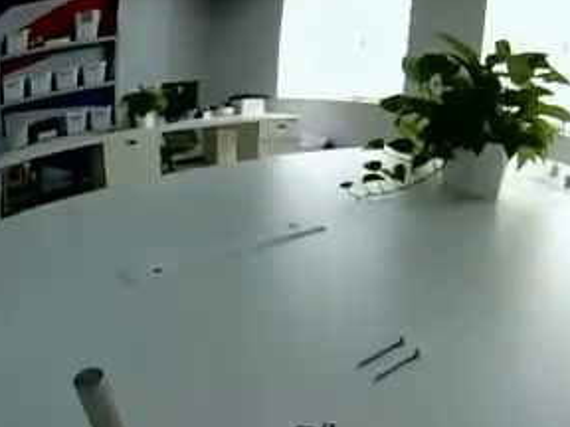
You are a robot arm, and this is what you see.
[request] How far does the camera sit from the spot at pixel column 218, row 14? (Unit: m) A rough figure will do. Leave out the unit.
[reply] 5.41
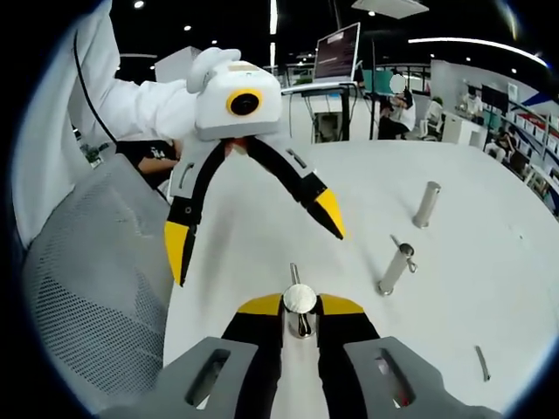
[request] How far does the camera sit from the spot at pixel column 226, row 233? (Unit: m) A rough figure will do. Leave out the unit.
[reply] 0.24
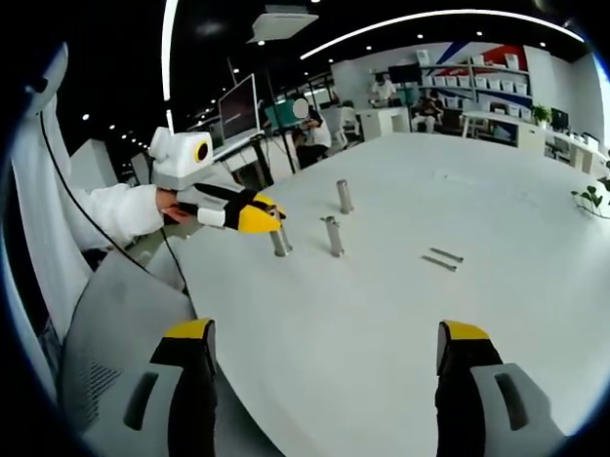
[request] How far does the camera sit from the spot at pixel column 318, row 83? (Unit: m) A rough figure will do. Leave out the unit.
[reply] 4.83
